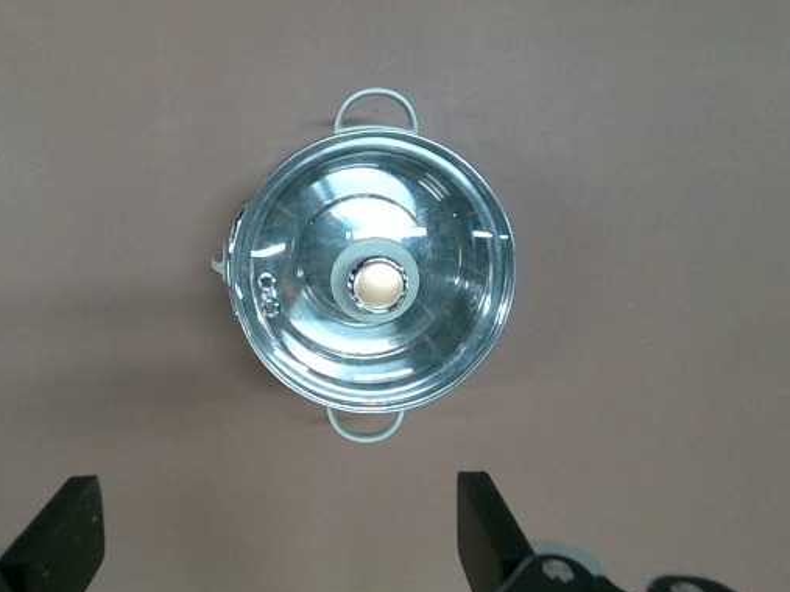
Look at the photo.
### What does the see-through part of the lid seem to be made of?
Clear glass or plastic

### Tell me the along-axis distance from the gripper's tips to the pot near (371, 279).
Roughly 12 inches

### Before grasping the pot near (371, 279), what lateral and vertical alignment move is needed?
Right 2 inches, up 1 inch

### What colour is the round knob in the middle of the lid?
The knob is a pale cream or beige colour.

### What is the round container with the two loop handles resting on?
It is resting on a plain brownish surface.

